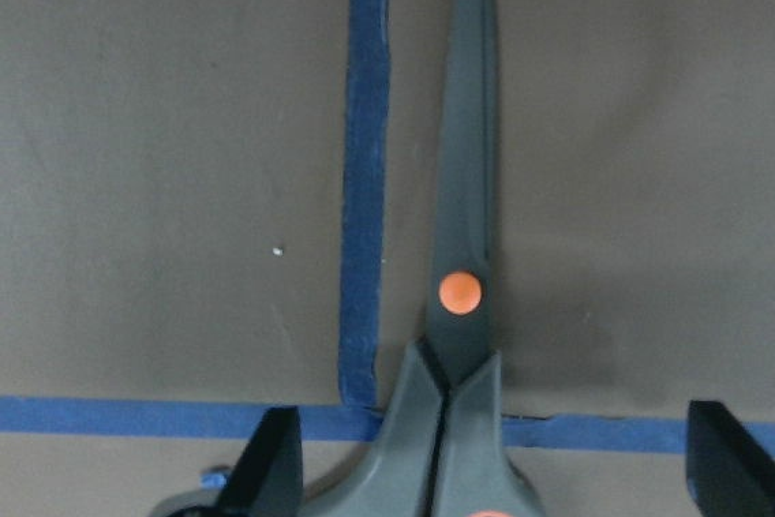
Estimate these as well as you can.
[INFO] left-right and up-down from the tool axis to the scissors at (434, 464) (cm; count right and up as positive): -1.4, -1.4
